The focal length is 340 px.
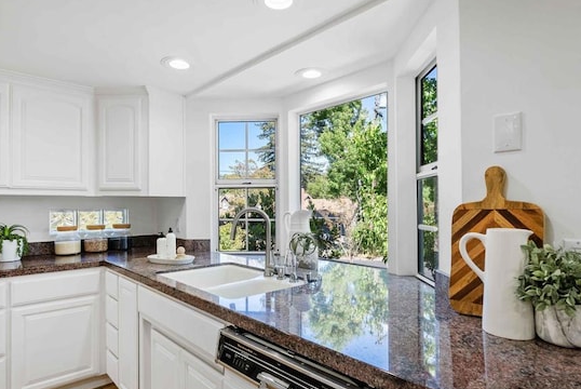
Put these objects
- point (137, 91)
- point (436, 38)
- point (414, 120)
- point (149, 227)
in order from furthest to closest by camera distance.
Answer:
point (149, 227) → point (137, 91) → point (414, 120) → point (436, 38)

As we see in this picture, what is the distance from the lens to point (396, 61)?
1971 millimetres

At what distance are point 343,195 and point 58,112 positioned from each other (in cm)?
216

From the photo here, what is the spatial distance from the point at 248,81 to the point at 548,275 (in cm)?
207

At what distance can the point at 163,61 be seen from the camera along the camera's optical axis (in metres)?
2.15

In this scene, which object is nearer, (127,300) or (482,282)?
(482,282)

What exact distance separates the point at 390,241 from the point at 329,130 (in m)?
0.95

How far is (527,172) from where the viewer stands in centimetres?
112

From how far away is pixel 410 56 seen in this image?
5.78ft

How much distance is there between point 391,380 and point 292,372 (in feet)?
1.03

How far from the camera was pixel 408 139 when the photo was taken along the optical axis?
196 cm

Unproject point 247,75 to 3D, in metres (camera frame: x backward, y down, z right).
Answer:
(-2.32, -0.80, -0.29)

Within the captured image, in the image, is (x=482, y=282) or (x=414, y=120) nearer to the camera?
(x=482, y=282)

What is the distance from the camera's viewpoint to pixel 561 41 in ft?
3.52

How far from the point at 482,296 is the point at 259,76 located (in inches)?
73.0

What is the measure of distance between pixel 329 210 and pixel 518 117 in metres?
1.46

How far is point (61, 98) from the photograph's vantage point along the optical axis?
97.7 inches

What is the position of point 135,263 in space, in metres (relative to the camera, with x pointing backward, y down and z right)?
(-2.25, 0.46, -1.04)

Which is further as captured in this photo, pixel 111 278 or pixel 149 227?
pixel 149 227

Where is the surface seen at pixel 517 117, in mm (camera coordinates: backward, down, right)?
(-1133, -248, 733)

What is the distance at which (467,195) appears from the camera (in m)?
1.24

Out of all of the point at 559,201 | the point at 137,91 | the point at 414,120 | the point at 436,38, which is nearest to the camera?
the point at 559,201

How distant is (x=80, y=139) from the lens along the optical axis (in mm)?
2568
